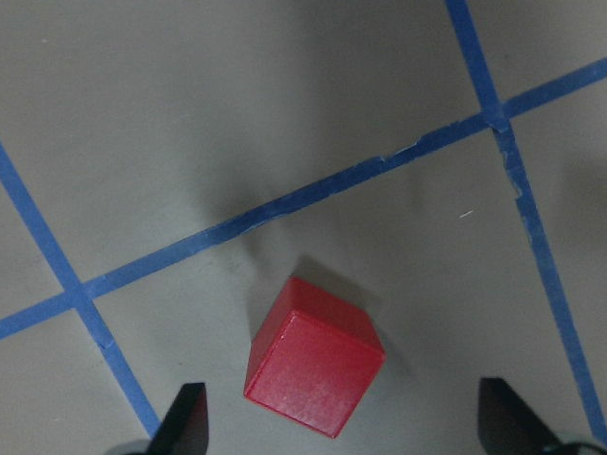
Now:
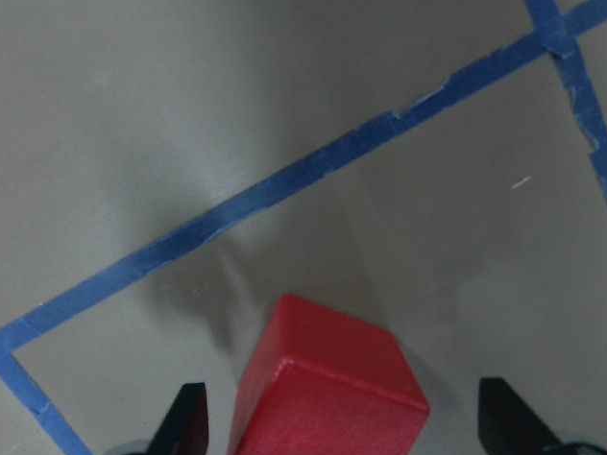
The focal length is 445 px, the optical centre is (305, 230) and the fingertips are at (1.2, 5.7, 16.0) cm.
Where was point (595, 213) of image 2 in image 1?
[518, 241]
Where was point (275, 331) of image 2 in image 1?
[285, 296]
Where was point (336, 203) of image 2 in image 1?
[336, 215]
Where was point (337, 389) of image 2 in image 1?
[326, 336]
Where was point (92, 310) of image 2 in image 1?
[155, 275]
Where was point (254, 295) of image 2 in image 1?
[272, 273]
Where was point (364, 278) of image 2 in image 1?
[350, 271]
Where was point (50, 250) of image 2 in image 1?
[132, 228]
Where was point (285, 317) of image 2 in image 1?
[293, 289]
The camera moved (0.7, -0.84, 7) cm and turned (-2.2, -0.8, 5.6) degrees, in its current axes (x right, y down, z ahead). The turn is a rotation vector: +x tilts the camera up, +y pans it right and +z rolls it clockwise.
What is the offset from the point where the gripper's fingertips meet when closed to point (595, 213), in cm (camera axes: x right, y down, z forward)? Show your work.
In image 1: (518, 241)
Lens distortion: small
Corrected for the turn = (518, 241) rotated by (2.2, 0.8, -5.6) degrees = (525, 203)
Parallax in x = 525 - 595 = -70 px
Pixels from centre = 525 - 305 = 220 px
Depth = (focal length * move right - pixels from centre * move ahead) / parallax = (445 * 0.7 - 220 * 7) / (-70) = (311.5 - 1540) / (-70) = -1228.5 / (-70) = 17.6 cm
Right of the camera = (x - centre x) * depth / focal length = (595 - 305) * 17.6 / 445 = 11.5 cm
Down from the camera = (y - centre y) * depth / focal length = (213 - 230) * 17.6 / 445 = -0.7 cm
Offset = (right, down, depth) - fingertips = (11.5, -0.7, 17.6) - (1.2, 5.7, 16.0) = (10.3, -6.4, 1.6) cm
Would closing now pinch that exact spot? no
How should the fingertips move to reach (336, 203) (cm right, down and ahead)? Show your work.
In image 1: (336, 215)
Lens distortion: small
Corrected for the turn = (336, 215) rotated by (2.2, 0.8, -5.6) degrees = (340, 195)
Parallax in y = 195 - 203 = -8 px, too small to triangulate
Depth by eye ≈ 16.6 cm
Right of the camera = (x - centre x) * depth / focal length = (336 - 305) * 16.6 / 445 = 1.2 cm
Down from the camera = (y - centre y) * depth / focal length = (203 - 230) * 16.6 / 445 = -1.0 cm
Offset = (right, down, depth) - fingertips = (1.2, -1.0, 16.6) - (1.2, 5.7, 16.0) = (0.0, -6.7, 0.6) cm
Would closing now pinch that exact spot? no
